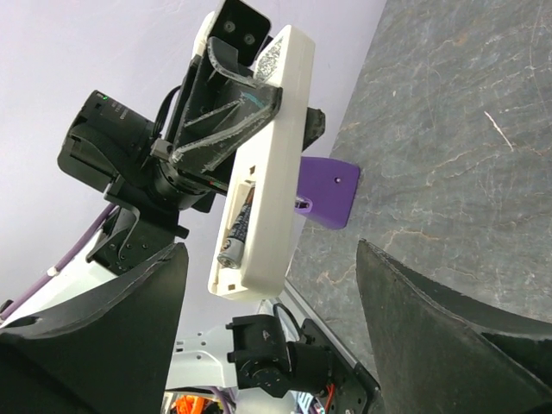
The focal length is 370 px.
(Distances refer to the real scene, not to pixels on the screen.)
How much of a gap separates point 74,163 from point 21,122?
42.9cm

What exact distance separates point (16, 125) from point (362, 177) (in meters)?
0.59

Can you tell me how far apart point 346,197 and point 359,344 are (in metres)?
0.23

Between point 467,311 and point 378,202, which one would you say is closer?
point 467,311

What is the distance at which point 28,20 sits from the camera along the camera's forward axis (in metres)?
0.60

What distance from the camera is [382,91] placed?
2.058 ft

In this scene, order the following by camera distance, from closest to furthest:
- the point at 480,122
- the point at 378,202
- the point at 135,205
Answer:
the point at 135,205
the point at 480,122
the point at 378,202

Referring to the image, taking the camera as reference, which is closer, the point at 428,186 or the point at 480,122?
the point at 480,122

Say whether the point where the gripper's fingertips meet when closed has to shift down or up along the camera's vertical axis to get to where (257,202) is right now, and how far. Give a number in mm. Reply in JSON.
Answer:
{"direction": "up", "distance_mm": 20}

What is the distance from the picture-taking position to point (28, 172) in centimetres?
64.3

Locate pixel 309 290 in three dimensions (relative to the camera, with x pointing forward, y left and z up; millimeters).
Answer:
(653, -58, -146)

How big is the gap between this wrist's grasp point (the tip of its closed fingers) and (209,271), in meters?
0.65

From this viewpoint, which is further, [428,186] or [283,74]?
[428,186]

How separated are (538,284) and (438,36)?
1.255ft

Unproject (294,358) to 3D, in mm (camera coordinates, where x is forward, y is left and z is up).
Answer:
(488, -25, -199)

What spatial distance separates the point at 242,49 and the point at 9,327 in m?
0.27

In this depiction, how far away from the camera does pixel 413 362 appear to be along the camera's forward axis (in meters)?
0.09

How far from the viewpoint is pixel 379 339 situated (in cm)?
11.6

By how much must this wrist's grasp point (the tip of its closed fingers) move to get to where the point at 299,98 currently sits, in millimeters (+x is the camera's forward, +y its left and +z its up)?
(40, -14, 72)

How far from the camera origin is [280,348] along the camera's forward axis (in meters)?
0.46

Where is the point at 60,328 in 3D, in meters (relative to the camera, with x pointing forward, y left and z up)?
(0.067, 0.039, -0.022)

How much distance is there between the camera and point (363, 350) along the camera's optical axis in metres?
0.48

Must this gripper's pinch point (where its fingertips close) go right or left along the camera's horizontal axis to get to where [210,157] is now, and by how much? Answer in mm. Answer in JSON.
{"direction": "left", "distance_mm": 36}

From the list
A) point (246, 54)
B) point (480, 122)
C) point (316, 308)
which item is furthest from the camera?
point (316, 308)

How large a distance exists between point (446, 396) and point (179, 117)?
22.0 cm

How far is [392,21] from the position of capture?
0.68 m

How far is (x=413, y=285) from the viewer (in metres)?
0.10
